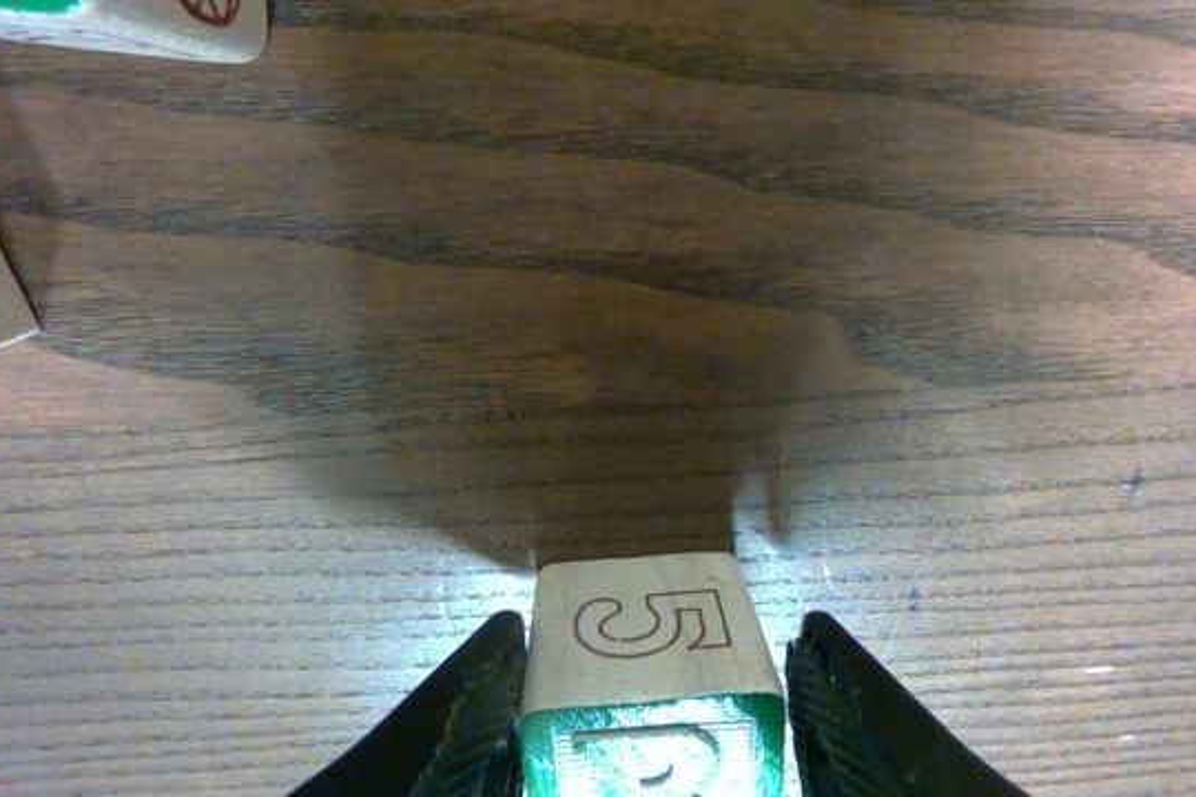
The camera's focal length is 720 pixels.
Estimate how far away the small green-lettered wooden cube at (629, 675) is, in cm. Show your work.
Physical size ≈ 2.9 cm
Opposite edges: (528, 675), (776, 675)
Size in pixels = 776 − 528 = 248 px
Distance from the camera = focal length × physical size ÷ size in pixels = 720 × 2.9 ÷ 248 = 8.4 cm
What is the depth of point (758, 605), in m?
0.113
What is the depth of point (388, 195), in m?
0.088
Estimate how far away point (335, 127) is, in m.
0.085
